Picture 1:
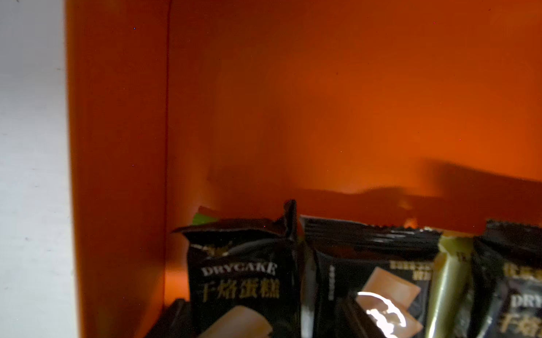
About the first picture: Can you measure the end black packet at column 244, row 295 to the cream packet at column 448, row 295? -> 74 mm
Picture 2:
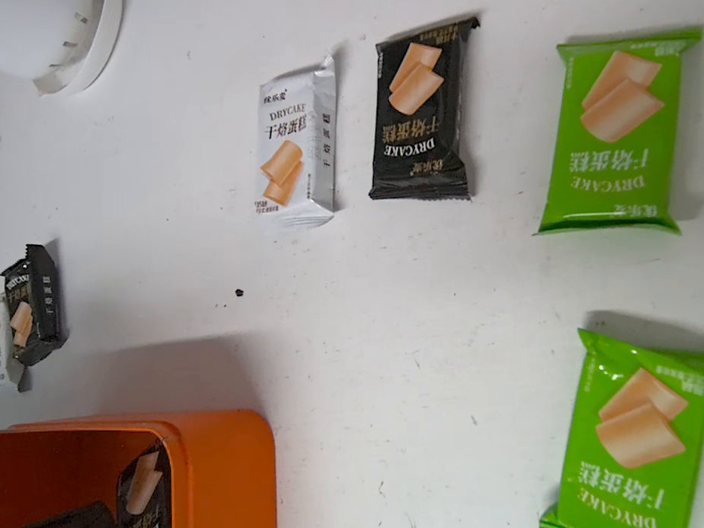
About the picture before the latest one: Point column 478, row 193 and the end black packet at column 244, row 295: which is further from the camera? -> point column 478, row 193
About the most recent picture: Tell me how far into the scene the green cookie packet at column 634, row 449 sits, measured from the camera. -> 168 mm
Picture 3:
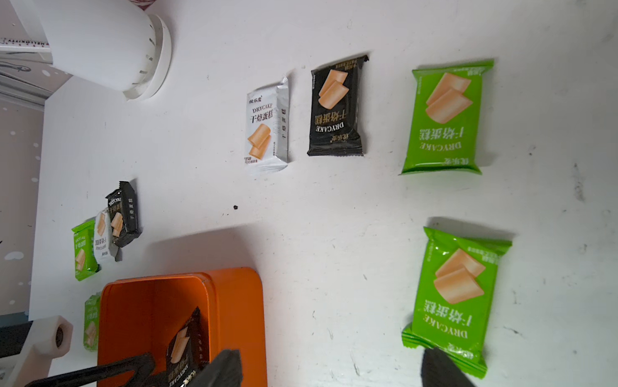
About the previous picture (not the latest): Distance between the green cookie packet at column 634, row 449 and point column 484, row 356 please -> 70 mm
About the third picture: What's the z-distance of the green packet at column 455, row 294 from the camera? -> 171 mm
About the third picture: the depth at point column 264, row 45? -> 315 mm
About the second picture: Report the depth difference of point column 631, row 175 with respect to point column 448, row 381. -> -50 mm
